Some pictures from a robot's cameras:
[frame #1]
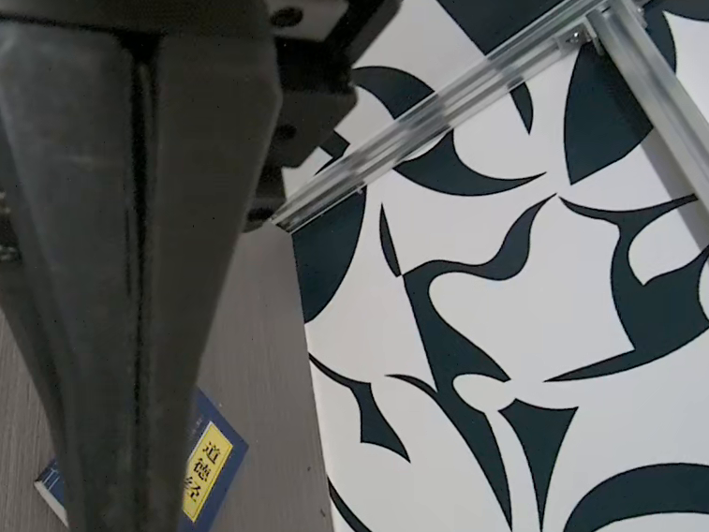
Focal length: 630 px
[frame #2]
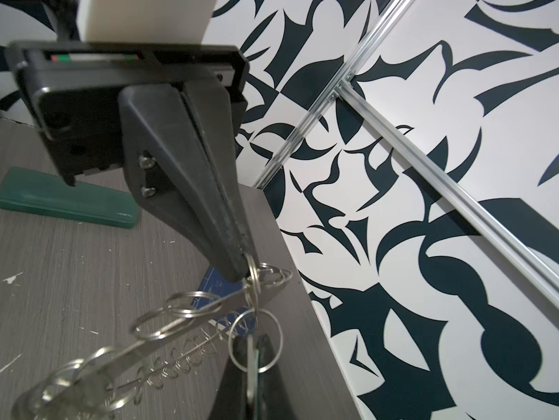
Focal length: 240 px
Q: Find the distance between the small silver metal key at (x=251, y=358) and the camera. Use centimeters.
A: Around 7.7 centimetres.
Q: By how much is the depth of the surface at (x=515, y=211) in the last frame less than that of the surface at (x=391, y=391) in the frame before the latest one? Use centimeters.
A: 28.8 centimetres.
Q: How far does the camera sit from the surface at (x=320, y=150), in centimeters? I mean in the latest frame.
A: Around 76.8 centimetres.
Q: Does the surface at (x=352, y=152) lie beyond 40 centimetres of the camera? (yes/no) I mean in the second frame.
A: Yes.
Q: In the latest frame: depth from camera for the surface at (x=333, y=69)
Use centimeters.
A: Around 71.2 centimetres.
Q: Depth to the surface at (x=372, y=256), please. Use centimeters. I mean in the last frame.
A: Around 61.3 centimetres.
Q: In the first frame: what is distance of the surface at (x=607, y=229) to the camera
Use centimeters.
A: Around 69.2 centimetres.
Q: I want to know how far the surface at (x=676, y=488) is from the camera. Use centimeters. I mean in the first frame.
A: Around 58.7 centimetres.
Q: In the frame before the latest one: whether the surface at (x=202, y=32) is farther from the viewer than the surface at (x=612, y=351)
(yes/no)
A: No.
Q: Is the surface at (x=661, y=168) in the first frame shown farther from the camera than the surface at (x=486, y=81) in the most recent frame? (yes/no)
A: Yes.
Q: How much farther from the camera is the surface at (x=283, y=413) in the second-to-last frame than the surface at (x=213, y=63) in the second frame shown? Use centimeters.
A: 56.8 centimetres.
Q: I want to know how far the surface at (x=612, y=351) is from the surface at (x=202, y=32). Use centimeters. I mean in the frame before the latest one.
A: Around 60.6 centimetres.
